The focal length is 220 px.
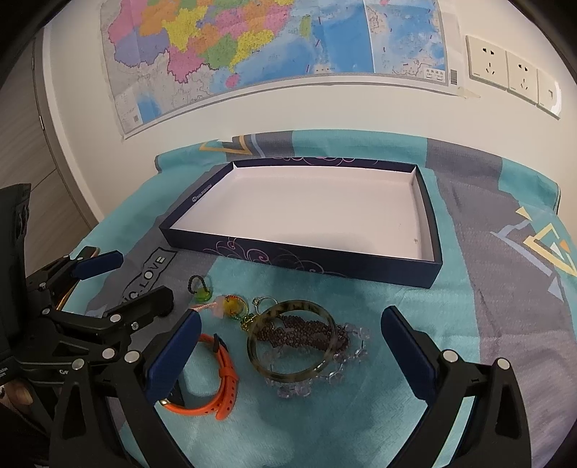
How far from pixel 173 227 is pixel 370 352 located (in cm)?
26.2

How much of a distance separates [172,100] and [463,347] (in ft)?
2.29

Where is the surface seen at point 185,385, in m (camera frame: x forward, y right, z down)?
(0.132, -0.080, 0.105)

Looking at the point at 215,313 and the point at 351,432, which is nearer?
the point at 351,432

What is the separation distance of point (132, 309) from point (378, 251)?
206 mm

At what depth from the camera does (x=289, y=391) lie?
0.408ft

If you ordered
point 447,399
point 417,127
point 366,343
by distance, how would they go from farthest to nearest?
point 417,127
point 366,343
point 447,399

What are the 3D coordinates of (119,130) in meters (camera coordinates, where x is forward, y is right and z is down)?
(0.531, -0.612, -0.426)

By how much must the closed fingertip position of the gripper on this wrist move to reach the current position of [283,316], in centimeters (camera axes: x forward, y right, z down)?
(3.6, -0.6, 1.6)

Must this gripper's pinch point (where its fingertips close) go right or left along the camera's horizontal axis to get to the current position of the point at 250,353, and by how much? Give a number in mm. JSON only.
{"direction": "left", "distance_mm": 27}

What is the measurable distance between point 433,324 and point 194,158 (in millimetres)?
580

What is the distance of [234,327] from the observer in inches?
6.58

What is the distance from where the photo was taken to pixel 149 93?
0.41 m

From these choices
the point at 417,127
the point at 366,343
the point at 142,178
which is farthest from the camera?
the point at 142,178

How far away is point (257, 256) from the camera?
0.20 meters

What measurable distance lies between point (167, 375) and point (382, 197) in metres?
0.28

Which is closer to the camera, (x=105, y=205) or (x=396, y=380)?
(x=396, y=380)

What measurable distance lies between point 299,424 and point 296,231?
0.602ft

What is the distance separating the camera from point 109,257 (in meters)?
0.17

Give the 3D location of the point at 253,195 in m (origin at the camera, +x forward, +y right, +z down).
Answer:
(0.310, -0.052, -0.078)

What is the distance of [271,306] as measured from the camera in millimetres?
177

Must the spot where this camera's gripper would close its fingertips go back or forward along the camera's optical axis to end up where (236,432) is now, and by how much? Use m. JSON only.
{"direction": "back", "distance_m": 0.024}

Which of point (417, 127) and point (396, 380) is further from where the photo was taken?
point (417, 127)

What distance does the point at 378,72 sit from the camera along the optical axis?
0.27m

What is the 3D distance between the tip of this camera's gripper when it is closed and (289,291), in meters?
0.06

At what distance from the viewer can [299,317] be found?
163mm

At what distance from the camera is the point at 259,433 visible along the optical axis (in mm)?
104
